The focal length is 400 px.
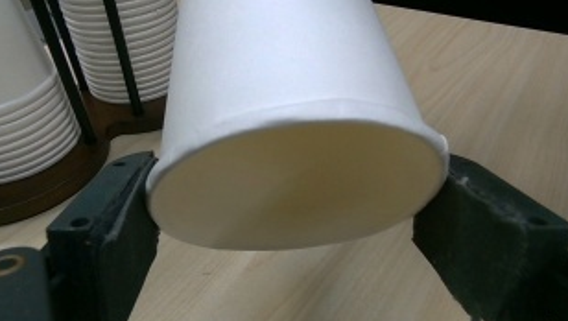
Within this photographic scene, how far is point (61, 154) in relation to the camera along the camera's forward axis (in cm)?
22.3

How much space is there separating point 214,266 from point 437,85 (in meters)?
0.225

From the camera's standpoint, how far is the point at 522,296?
0.068m

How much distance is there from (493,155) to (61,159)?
25.5cm

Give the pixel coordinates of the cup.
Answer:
(290, 65)

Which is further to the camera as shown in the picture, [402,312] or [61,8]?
[61,8]

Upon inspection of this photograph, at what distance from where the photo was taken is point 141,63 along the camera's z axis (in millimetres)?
257

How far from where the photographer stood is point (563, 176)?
232 millimetres

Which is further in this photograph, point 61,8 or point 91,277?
point 61,8

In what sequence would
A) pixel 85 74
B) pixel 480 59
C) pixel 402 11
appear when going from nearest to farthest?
pixel 85 74 < pixel 480 59 < pixel 402 11

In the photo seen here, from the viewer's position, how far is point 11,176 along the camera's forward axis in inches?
8.16

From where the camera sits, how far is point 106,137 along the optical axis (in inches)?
9.68

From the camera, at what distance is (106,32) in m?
0.238

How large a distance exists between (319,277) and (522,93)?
8.91 inches

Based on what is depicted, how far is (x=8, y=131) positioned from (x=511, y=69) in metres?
0.359

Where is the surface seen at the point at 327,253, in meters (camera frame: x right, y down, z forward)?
(0.020, 0.043, 0.190)

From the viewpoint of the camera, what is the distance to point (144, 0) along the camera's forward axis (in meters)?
0.238

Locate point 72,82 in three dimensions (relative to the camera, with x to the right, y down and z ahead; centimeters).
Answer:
(-11.7, -4.3, 21.2)
